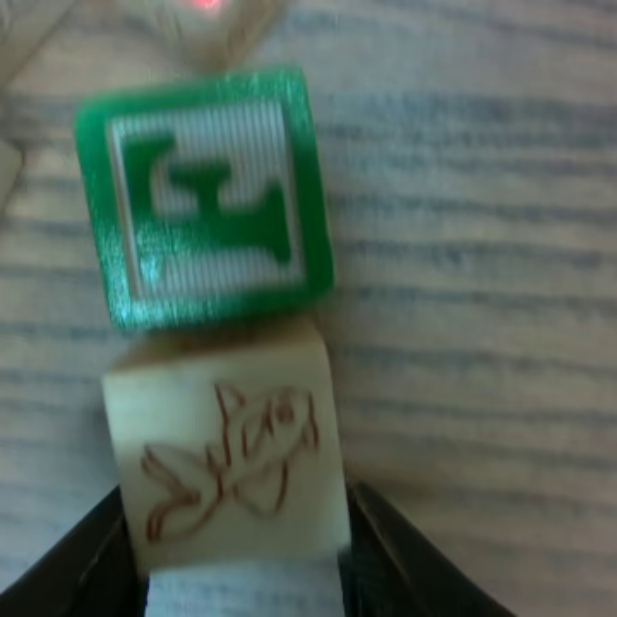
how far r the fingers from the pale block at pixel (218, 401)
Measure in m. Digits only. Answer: 0.033
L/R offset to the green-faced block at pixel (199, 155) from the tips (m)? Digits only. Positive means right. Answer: -0.005
